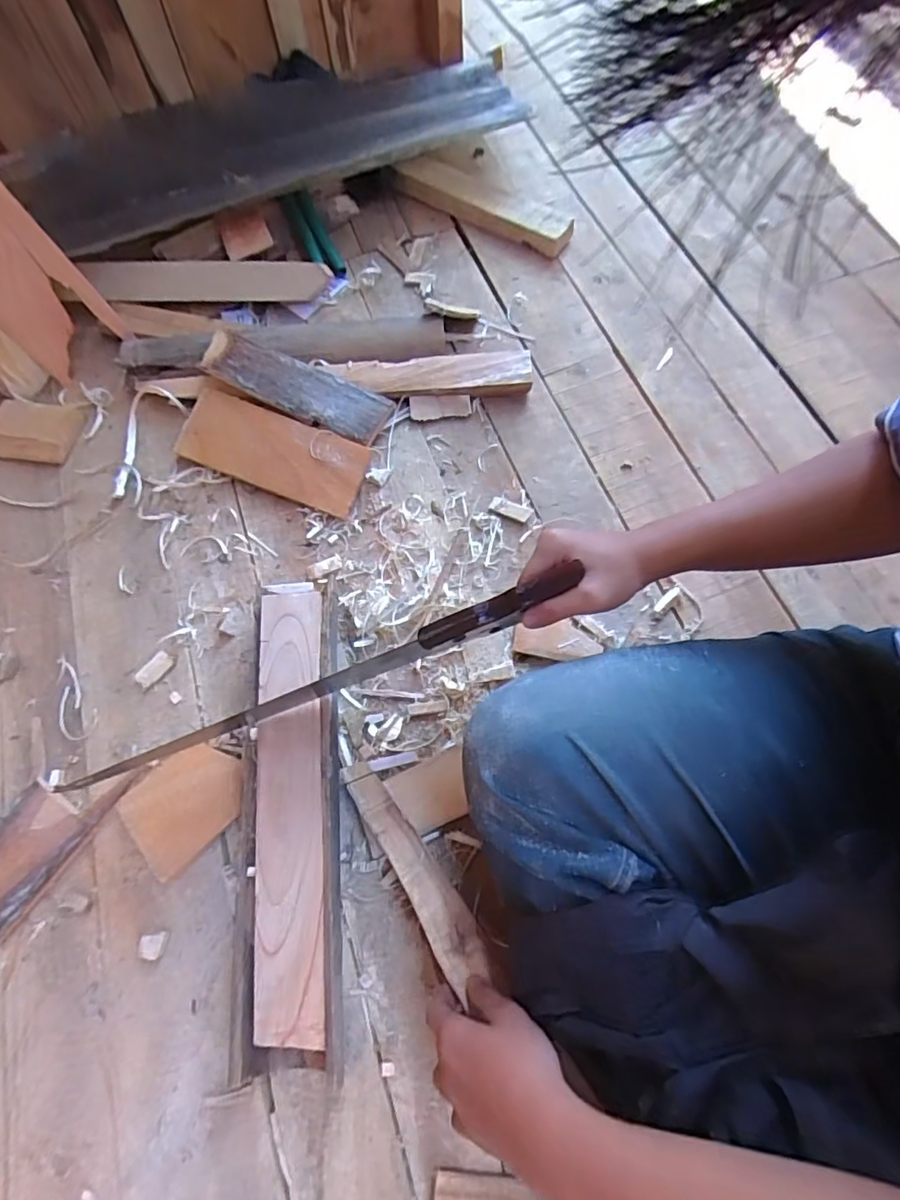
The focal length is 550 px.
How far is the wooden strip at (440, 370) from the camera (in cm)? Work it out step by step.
Edge pixels: (325, 369), (530, 353)
Actual size ≈ 27.2 cm
Size in pixels = sqrt((530 - 325)^2 + (369 - 353)^2) = 206 px
Depth = focal length * actual size / size in pixels = 550 * 27.2 / 206 = 72.6 cm
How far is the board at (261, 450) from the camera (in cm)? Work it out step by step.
Edge pixels: (188, 417), (360, 488)
Actual size ≈ 23.3 cm
Size in pixels = sqrt((360 - 188)^2 + (488 - 417)^2) = 186 px
Depth = focal length * actual size / size in pixels = 550 * 23.3 / 186 = 68.9 cm
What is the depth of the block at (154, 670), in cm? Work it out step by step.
Edge pixels: (138, 686), (171, 654)
Actual size ≈ 5.0 cm
Size in pixels = sqrt((171 - 138)^2 + (686 - 654)^2) = 46 px
Depth = focal length * actual size / size in pixels = 550 * 5.0 / 46 = 59.8 cm
